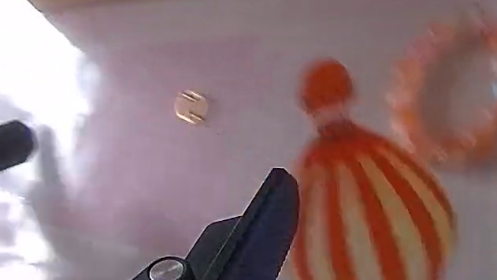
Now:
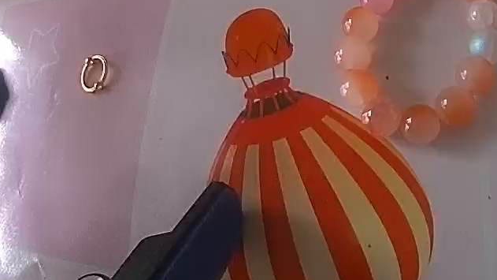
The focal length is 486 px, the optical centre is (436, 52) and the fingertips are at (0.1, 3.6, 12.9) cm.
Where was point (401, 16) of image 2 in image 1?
[440, 66]
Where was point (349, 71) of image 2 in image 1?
[396, 110]
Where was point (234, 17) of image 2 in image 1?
[308, 66]
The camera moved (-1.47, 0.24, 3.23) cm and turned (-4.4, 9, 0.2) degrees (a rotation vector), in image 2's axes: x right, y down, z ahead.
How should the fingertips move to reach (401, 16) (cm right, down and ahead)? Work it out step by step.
Same point in image 1: (440, 66)
Lens distortion: small
Without the rotation = (440, 66) rotated by (4.4, -9, -0.2) degrees = (363, 29)
Parallax in x = 363 - 401 = -38 px
Pixels from centre = 363 - 436 = -73 px
Depth = (focal length * move right - pixels from centre * move ahead) / parallax = (486 * (-1.47) - (-73) * 3.23) / (-38) = (-714.42 - (-235.79)) / (-38) = -478.63 / (-38) = 12.6 cm
Right of the camera = (x - centre x) * depth / focal length = (401 - 436) * 12.6 / 486 = -0.9 cm
Down from the camera = (y - centre y) * depth / focal length = (16 - 52) * 12.6 / 486 = -0.9 cm
From the fingertips = (right, down, depth) - fingertips = (-0.9, -0.9, 12.6) - (0.1, 3.6, 12.9) = (-1.0, -4.5, -0.3) cm
Would closing now pinch that exact spot? no
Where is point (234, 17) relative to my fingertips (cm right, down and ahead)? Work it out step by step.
Same point in image 1: (308, 66)
Lens distortion: too large to triangulate
Depth ≈ 13.8 cm
Right of the camera ≈ -6.1 cm
Down from the camera ≈ -1.1 cm
From the fingertips = (right, down, depth) - fingertips = (-6.1, -1.1, 13.8) - (0.1, 3.6, 12.9) = (-6.2, -4.7, 0.9) cm
Would closing now pinch that exact spot? no
